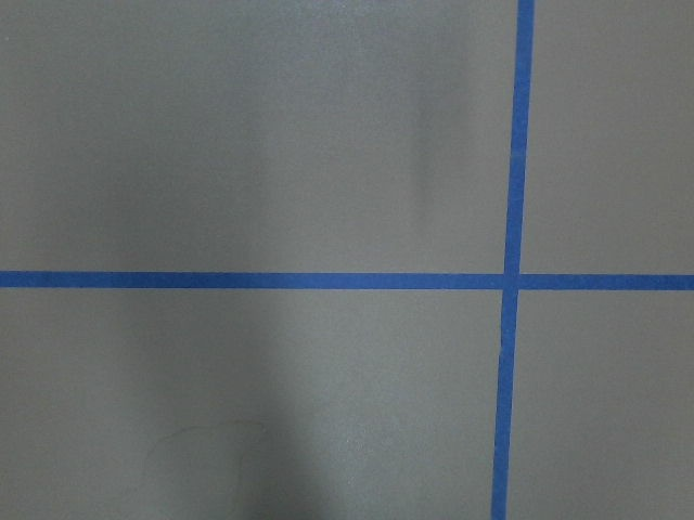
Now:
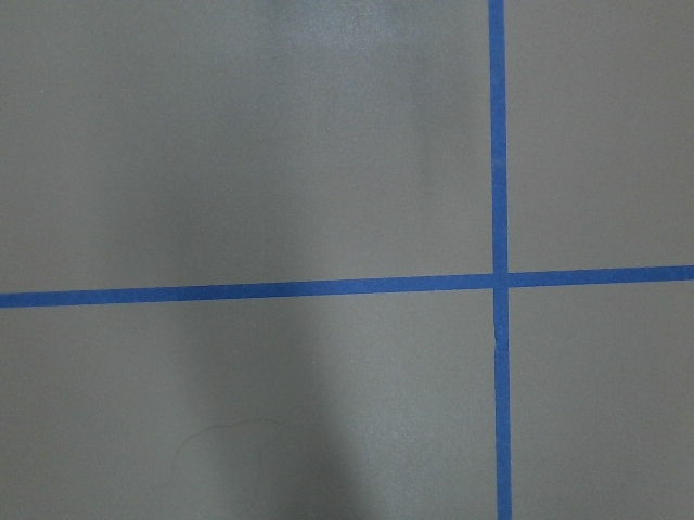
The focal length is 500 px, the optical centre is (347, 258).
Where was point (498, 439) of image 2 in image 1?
[496, 448]
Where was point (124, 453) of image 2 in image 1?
[88, 453]
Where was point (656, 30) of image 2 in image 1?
[692, 22]
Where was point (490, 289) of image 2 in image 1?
[500, 290]
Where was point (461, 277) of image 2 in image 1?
[469, 276]
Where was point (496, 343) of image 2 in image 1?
[501, 348]
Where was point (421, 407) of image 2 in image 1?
[418, 413]
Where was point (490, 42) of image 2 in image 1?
[518, 21]
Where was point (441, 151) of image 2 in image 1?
[457, 137]
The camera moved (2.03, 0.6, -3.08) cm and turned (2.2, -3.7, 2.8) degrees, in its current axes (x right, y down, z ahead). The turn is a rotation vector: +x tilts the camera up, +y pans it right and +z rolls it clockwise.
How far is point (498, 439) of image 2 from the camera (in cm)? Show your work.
In image 1: (496, 448)
Lens distortion: small
Without the rotation = (496, 448) rotated by (-2.2, 3.7, -2.8) degrees = (545, 466)
Parallax in x = 545 - 498 = 47 px
Pixels from centre = 545 - 347 = 198 px
Depth = (focal length * move right - pixels from centre * move ahead) / parallax = (500 * 2.03 - 198 * (-3.08)) / 47 = (1015 - (-609.84)) / 47 = 1624.84 / 47 = 34.6 cm
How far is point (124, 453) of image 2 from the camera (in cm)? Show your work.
In image 1: (88, 453)
Lens distortion: small
Without the rotation = (88, 453) rotated by (-2.2, 3.7, -2.8) degrees = (134, 481)
Parallax in y = 481 - 453 = 28 px
Pixels from centre = 481 - 258 = 223 px
Depth = (focal length * move down - pixels from centre * move ahead) / parallax = (500 * 0.6 - 223 * (-3.08)) / 28 = (300 - (-686.84)) / 28 = 986.84 / 28 = 35.2 cm
